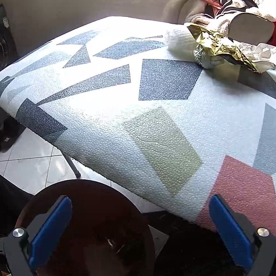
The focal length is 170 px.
Input: Which object, point 252,61 or point 256,144, has more distance to the camera?
Output: Point 252,61.
Input: Need depth of point 180,199 from the camera. In centimeters, please.
Output: 12.7 cm.
Input: How far is point 53,187 from where the picture was taken, in centimeters?
Output: 29.1 cm.
